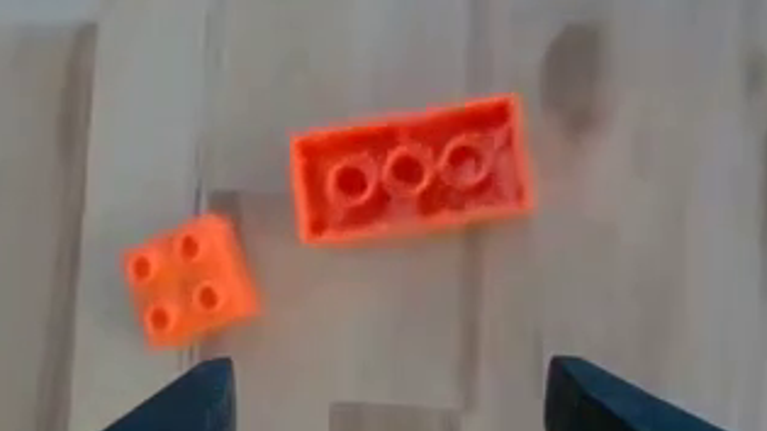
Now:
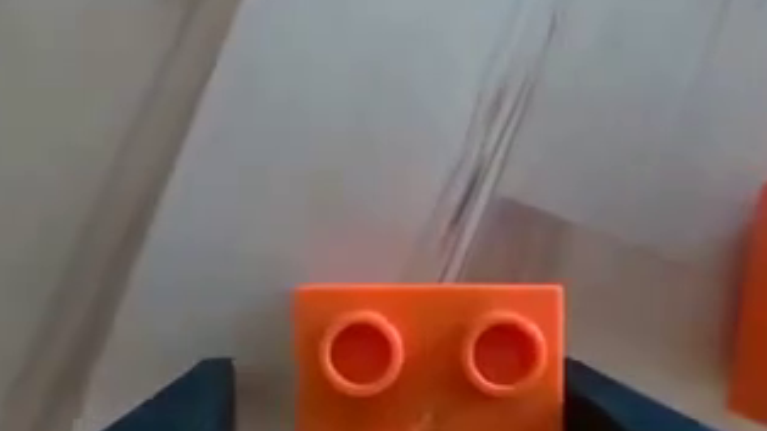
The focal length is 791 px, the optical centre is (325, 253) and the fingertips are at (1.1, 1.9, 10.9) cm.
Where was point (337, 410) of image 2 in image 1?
[143, 290]
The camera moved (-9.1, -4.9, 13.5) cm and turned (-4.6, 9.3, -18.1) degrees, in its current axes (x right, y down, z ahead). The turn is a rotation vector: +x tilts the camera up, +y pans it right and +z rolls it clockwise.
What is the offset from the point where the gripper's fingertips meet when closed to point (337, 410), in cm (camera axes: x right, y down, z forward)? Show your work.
Same point in image 1: (143, 290)
Lens distortion: small
Without the rotation = (143, 290) rotated by (4.6, -9.3, 18.1) degrees = (10, 145)
Shift in x = 10 − 337 = -327 px
Pixels from centre = 10 − 325 = -315 px
Depth = (focal length × move right − pixels from centre × move ahead) ÷ shift = (791 × (-9.1) − (-315) × 13.5) ÷ (-327) = (-7198.1 − (-4252.5)) ÷ (-327) = -2945.6 ÷ (-327) = 9.0 cm
Right of the camera = (x − centre x) × depth ÷ focal length = (337 − 325) × 9.0 ÷ 791 = 0.1 cm
Down from the camera = (y − centre y) × depth ÷ focal length = (410 − 253) × 9.0 ÷ 791 = 1.8 cm
Offset = (right, down, depth) − fingertips = (0.1, 1.8, 9.0) − (1.1, 1.9, 10.9) = (-1.0, -0.1, -1.9) cm
Between the fingers? yes
